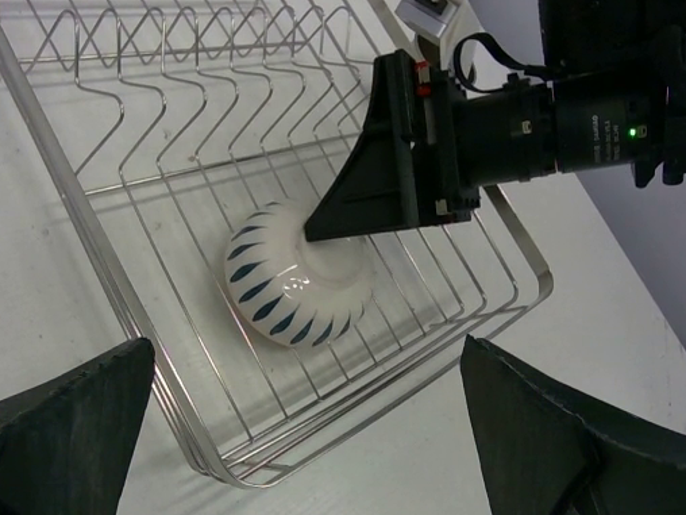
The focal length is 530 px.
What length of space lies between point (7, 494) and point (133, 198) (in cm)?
32.9

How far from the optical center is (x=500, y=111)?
0.317 metres

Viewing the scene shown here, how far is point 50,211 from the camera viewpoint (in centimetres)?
35.2

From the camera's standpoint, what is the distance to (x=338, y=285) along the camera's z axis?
1.163 feet

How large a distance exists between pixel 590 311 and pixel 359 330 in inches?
13.22

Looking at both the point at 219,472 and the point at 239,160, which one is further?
the point at 239,160

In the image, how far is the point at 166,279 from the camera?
1.225ft

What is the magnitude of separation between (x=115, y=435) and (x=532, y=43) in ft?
2.725

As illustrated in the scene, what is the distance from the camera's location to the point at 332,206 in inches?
13.37

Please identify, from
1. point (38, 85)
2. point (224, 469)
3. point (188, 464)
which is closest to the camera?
point (224, 469)

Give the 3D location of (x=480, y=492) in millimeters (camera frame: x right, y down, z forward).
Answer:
(116, 198, 435)

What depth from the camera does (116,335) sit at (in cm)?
34.0

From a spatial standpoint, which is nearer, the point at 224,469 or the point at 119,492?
the point at 119,492

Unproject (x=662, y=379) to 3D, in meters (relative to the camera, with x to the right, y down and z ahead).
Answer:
(0.395, 0.151, 0.647)

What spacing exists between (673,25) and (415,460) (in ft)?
1.085

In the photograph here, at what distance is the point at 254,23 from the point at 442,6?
26.1 centimetres

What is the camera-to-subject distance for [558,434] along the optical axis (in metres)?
0.093

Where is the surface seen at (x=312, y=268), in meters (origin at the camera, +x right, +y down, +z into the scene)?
(-0.020, 0.007, 0.347)

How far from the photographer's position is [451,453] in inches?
17.20

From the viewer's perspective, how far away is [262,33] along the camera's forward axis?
529 millimetres

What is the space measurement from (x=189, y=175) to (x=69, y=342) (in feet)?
0.529

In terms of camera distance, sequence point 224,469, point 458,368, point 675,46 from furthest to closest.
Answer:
point 458,368
point 675,46
point 224,469

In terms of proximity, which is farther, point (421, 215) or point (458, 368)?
point (458, 368)
